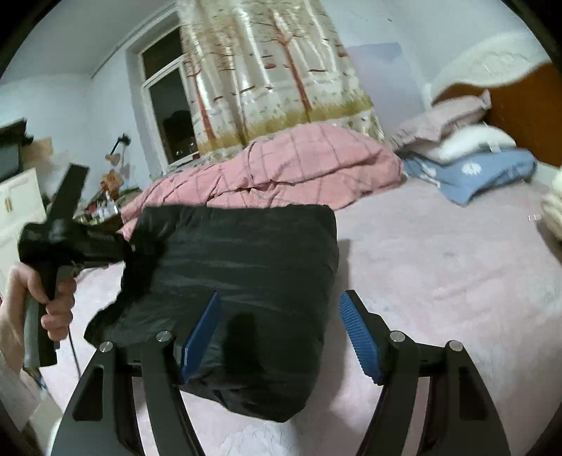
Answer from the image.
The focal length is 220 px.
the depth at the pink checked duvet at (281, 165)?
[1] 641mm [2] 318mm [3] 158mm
1
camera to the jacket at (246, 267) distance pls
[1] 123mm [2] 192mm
2
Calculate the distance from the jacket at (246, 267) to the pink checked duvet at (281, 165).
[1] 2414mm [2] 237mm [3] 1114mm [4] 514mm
4
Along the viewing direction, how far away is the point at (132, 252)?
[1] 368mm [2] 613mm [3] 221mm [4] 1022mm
3
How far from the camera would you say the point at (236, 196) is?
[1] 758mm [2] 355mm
1
